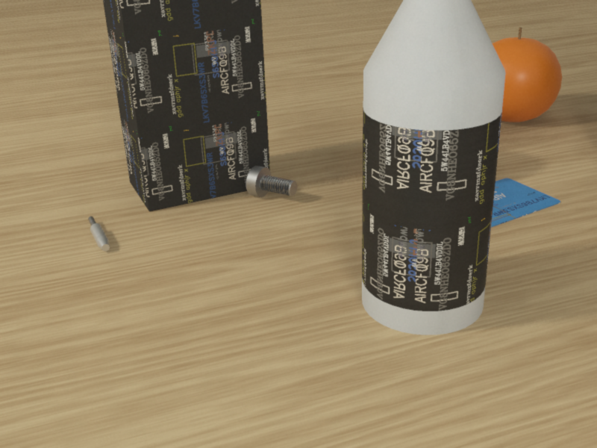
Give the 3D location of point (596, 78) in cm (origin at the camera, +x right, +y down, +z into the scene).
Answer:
(32.9, -16.1, 81.0)

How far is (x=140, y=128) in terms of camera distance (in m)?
0.51

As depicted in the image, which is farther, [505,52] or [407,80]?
[505,52]

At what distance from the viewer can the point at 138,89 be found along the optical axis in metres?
0.50

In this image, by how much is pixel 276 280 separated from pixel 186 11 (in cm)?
19.2

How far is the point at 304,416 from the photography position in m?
0.34

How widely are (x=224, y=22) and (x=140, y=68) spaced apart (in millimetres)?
66

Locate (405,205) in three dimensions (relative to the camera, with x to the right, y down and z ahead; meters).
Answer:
(0.053, -0.009, 0.361)

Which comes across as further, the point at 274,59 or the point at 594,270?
the point at 274,59

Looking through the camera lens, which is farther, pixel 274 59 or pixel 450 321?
pixel 274 59

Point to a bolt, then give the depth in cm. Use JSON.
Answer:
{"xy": [267, 183], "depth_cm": 54.4}

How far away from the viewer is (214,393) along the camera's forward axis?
0.35m

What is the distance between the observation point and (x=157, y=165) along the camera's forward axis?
1.728 feet

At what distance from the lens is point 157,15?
0.48 meters

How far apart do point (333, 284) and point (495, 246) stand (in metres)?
0.12

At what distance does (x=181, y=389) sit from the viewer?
14.08 inches

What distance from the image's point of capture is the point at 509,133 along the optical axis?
66.2cm

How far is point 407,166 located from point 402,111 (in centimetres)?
2.7

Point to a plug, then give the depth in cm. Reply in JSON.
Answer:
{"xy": [98, 234], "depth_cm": 49.2}
